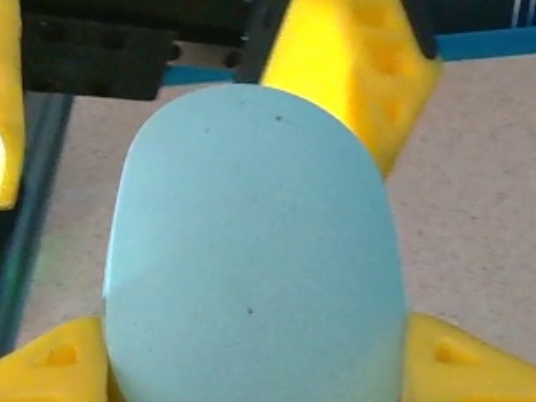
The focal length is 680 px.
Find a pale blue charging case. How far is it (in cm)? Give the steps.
Position in the image: (254, 286)
Endpoints: (103, 295), (404, 295)
Size in the image = 404 - 103 = 301 px
True size ≈ 3.9 cm
Distance from the camera = focal length * true size / size in the image = 680 * 3.9 / 301 = 8.8 cm
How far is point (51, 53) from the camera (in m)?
0.174
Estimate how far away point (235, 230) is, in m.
0.090
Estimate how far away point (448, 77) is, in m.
0.710
